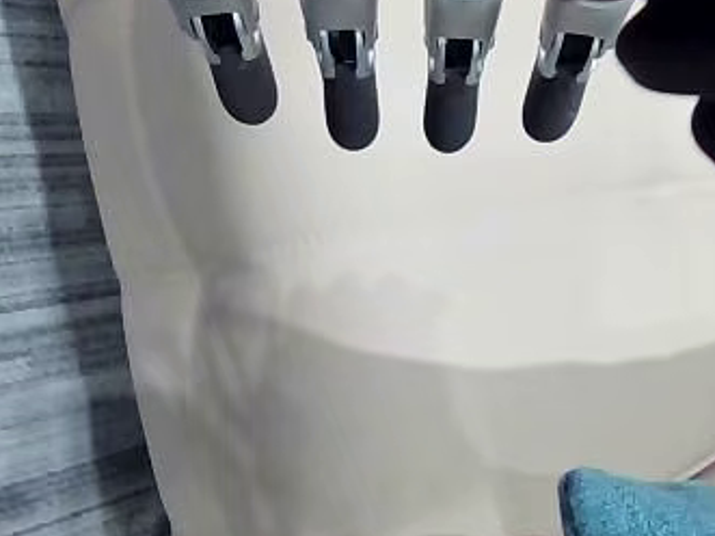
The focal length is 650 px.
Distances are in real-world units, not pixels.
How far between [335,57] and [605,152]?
0.911 ft

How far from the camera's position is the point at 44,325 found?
63.0cm

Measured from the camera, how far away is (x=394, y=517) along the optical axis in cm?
31.6

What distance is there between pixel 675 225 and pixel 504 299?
0.550 ft

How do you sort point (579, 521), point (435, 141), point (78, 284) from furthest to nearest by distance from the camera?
point (78, 284)
point (579, 521)
point (435, 141)

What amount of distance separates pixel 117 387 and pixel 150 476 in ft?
0.29

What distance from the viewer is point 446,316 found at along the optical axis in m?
0.32

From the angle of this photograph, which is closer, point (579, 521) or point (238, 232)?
point (579, 521)

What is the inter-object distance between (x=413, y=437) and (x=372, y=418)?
23 millimetres

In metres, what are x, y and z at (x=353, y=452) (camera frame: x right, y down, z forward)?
(0.000, 0.084, 0.310)

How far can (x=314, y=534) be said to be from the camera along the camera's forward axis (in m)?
0.32

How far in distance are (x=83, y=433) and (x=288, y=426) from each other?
0.39 m

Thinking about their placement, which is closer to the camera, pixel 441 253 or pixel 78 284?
pixel 441 253

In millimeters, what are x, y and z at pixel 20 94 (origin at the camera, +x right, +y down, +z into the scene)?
(-284, -152, 623)

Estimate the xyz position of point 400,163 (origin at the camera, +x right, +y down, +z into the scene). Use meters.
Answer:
(0.021, -0.051, 0.316)

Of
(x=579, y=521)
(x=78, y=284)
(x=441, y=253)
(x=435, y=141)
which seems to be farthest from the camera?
(x=78, y=284)

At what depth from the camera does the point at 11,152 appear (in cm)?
61.9

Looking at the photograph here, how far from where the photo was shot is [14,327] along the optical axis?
619 millimetres

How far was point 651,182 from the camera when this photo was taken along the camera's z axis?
0.41m

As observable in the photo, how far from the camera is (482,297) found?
0.33 meters

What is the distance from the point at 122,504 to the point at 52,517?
0.174 ft

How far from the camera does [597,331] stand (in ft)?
1.23
